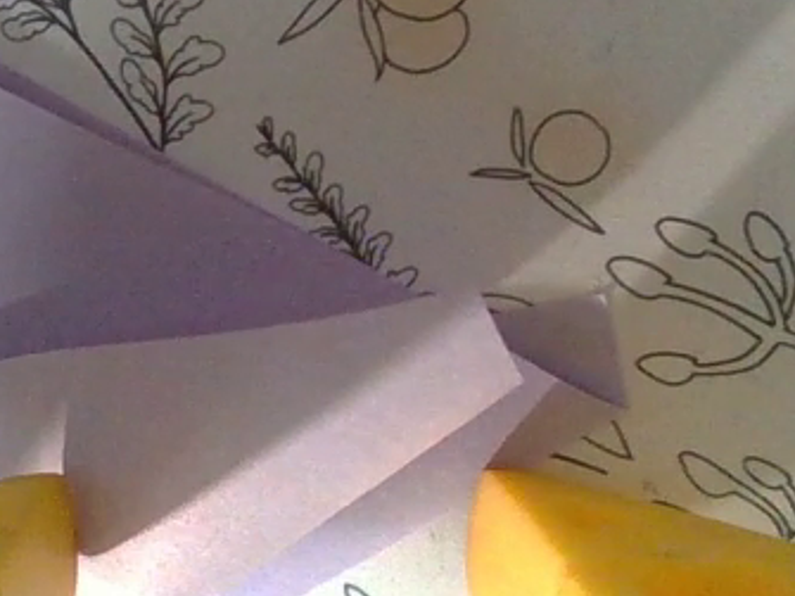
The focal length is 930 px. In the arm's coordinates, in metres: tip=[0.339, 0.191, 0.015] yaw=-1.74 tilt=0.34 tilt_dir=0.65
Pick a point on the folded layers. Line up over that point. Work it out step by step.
Folded layers: at (46, 236)
Going straight down, the gripper lands at: (277, 516)
Gap right in the image ≈ -0.023 m
Gap up in the image ≈ 0.029 m
Image right, in the arm's axes = (cos(yaw), sin(yaw)) = (cos(-1.74), sin(-1.74)) = (-0.168, -0.986)
Image up, in the arm's axes = (-sin(yaw), cos(yaw)) = (0.986, -0.168)
Move = gap right × image right + gap up × image up = -0.023 × (-0.168, -0.986) + 0.029 × (0.986, -0.168) = (0.032, 0.018) m
Target = tip + move = (0.339, 0.191) + (0.032, 0.018) = (0.371, 0.209) m
Distance to move = √(0.032² + 0.018²) = 0.037 m
Already lined up (within 0.02 m)? 0.037 ≥ 0.02, so no
